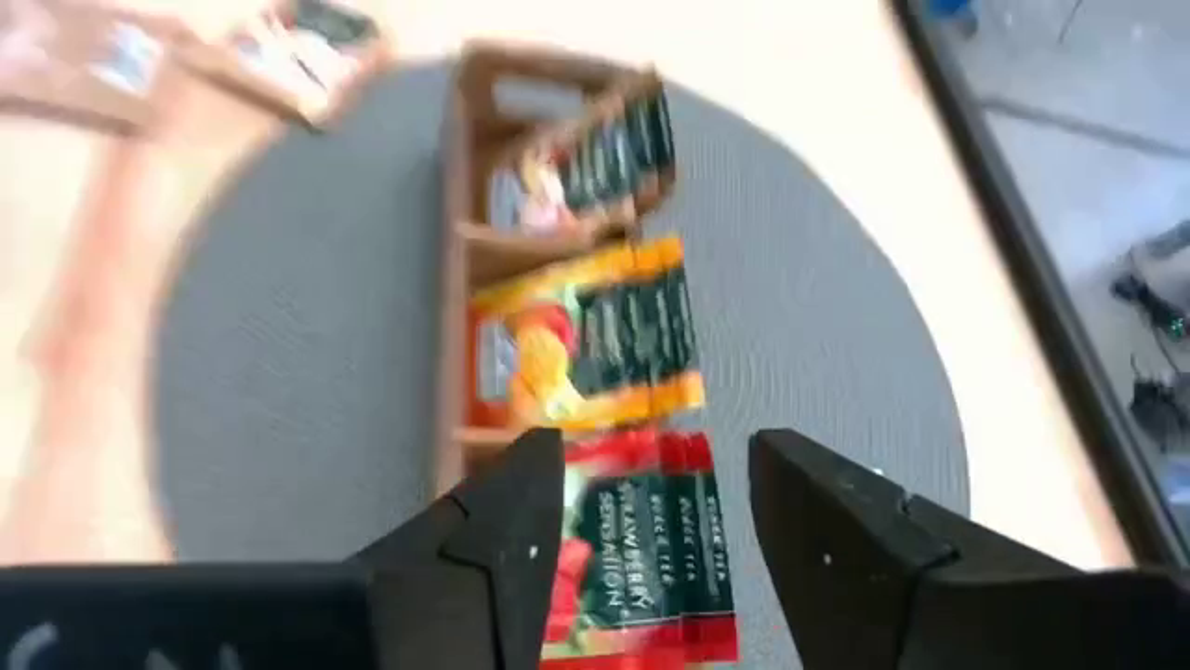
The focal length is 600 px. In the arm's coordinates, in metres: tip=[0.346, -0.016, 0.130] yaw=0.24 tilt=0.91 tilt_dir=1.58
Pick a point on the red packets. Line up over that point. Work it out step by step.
Red packets: at (640, 557)
Where the gripper would land: (520, 560)
Gap right in the image: about 0.024 m
Gap up in the image: about -0.008 m
Image right, in the arm's axes = (cos(yaw), sin(yaw)) = (cos(0.24), sin(0.24)) = (0.971, 0.238)
Image up, in the arm's axes = (-sin(yaw), cos(yaw)) = (-0.238, 0.971)
Move = gap right * image right + gap up * image up = 0.024 * (0.971, 0.238) + (-0.008) * (-0.238, 0.971) = (0.025, -0.002) m
New position = tip + move = (0.346, -0.016) + (0.025, -0.002) = (0.371, -0.018) m
Distance to move = sqrt(0.025^2 + (-0.002)^2) = 0.025 m
Lined up before the move (within 0.02 m)? 0.025 >= 0.02, so no
